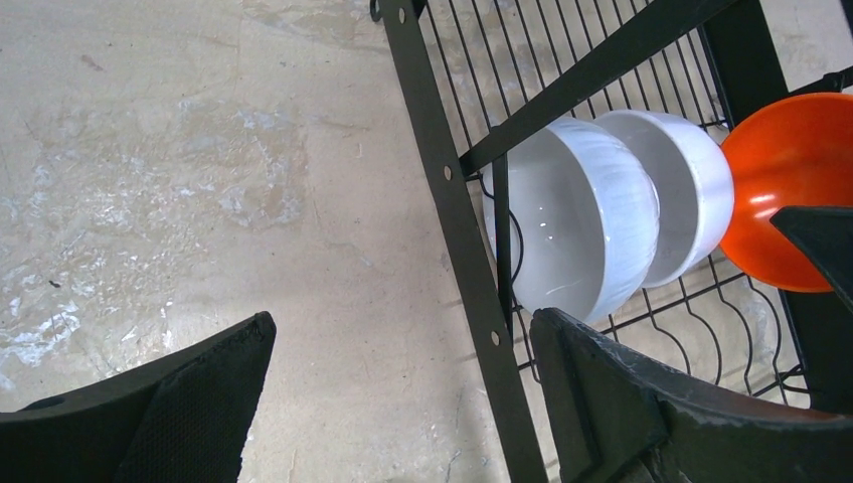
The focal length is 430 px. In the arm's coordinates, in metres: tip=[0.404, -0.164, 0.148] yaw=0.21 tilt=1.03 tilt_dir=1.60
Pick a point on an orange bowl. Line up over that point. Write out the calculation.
Orange bowl: at (789, 146)
Spot straight below the gripper: (358, 319)
Error right in the picture: about 0.238 m
Error up in the picture: about 0.104 m
Picture right, in the arm's axes = (cos(yaw), sin(yaw)) = (cos(0.21), sin(0.21)) = (0.978, 0.208)
Picture up, in the arm's axes = (-sin(yaw), cos(yaw)) = (-0.208, 0.978)
Move = error right * picture right + error up * picture up = 0.238 * (0.978, 0.208) + 0.104 * (-0.208, 0.978) = (0.211, 0.151) m
New position = tip + move = (0.404, -0.164) + (0.211, 0.151) = (0.615, -0.013) m
Distance to move = sqrt(0.211^2 + 0.151^2) = 0.259 m
Lined up to begin with (within 0.02 m)? 0.259 >= 0.02, so no
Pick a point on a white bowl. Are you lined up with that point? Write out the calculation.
White bowl: at (676, 151)
Spot straight below the gripper: (358, 319)
Error right in the picture: about 0.146 m
Error up in the picture: about 0.086 m
Picture right, in the arm's axes = (cos(yaw), sin(yaw)) = (cos(0.21), sin(0.21)) = (0.978, 0.208)
Picture up, in the arm's axes = (-sin(yaw), cos(yaw)) = (-0.208, 0.978)
Move = error right * picture right + error up * picture up = 0.146 * (0.978, 0.208) + 0.086 * (-0.208, 0.978) = (0.125, 0.114) m
New position = tip + move = (0.404, -0.164) + (0.125, 0.114) = (0.529, -0.050) m
Distance to move = sqrt(0.125^2 + 0.114^2) = 0.169 m
Lined up (within 0.02 m)? 0.169 >= 0.02, so no
